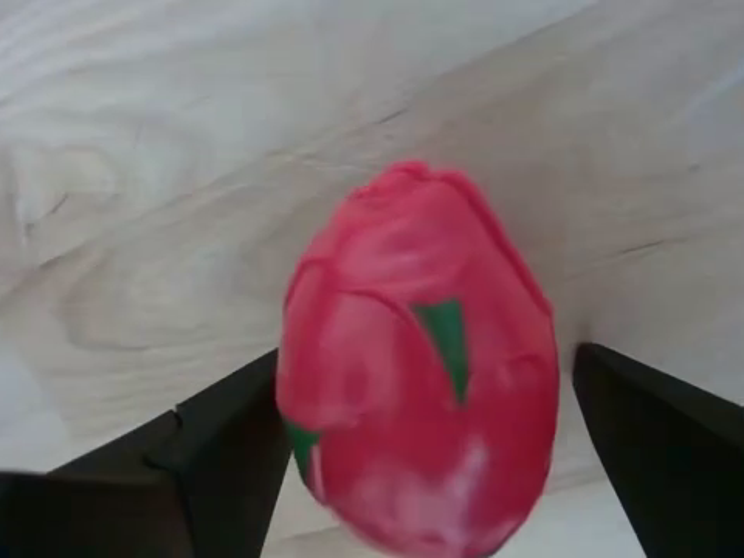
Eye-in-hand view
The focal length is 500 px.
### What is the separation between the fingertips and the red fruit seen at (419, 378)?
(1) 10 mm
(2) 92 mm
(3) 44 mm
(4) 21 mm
(3)

